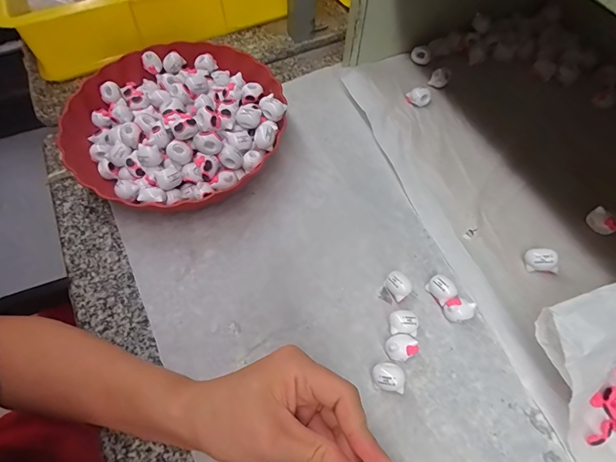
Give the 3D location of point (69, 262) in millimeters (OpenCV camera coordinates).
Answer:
(-249, 32, 372)

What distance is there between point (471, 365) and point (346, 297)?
12.3 centimetres

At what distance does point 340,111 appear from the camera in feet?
1.556

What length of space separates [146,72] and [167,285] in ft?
0.956

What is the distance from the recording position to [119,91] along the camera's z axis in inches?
17.77

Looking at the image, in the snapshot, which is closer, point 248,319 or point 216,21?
point 248,319

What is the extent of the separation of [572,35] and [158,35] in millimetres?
555

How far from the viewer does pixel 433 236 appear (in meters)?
0.399

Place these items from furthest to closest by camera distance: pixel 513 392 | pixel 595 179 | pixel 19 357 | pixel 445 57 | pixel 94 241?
pixel 445 57
pixel 595 179
pixel 94 241
pixel 513 392
pixel 19 357

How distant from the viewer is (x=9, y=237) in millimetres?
721

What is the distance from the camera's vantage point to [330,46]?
1.814 ft

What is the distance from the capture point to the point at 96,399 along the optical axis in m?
0.246

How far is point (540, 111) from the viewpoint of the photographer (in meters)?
0.469

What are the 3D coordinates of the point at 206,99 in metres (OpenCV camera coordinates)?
(-0.113, -0.145, 0.405)

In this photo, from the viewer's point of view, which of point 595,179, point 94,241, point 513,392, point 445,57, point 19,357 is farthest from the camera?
point 445,57

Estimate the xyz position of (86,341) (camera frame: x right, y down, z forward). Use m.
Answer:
(-0.172, 0.086, 0.278)

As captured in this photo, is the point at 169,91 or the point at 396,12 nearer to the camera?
the point at 169,91

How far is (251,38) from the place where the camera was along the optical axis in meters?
0.549

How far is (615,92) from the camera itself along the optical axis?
47.7cm

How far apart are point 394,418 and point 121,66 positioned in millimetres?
497

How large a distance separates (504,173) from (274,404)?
1.147ft

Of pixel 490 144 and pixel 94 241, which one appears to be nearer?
pixel 94 241

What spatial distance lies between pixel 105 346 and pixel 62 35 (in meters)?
0.395
